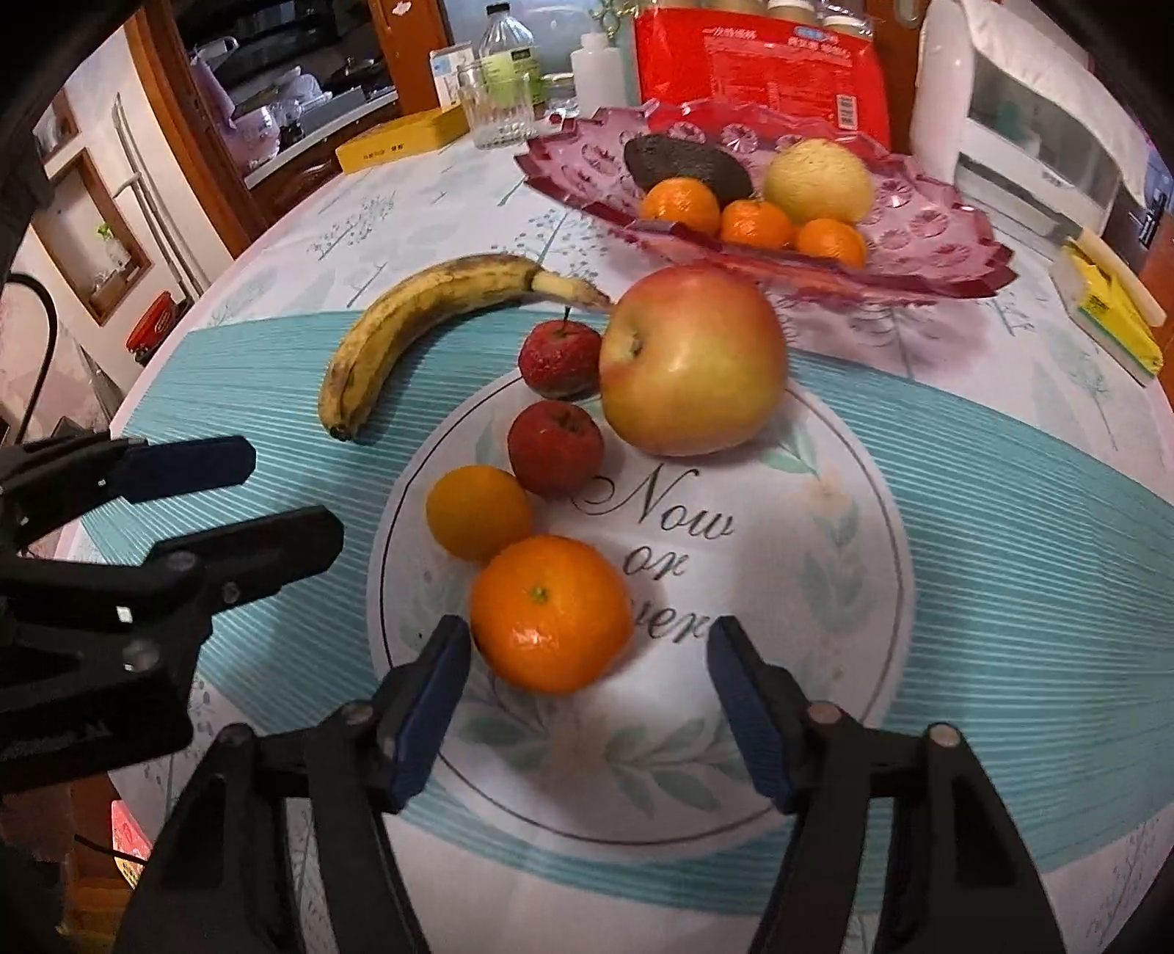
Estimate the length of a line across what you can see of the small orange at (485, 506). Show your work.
Actual span ≈ 3.3 cm
Opposite edges: (434, 538), (520, 485)
Apparent span = √((520 − 434)² + (538 − 485)²) = 101 px
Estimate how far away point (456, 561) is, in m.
0.155
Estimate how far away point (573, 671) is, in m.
0.107
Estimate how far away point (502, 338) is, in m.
0.207
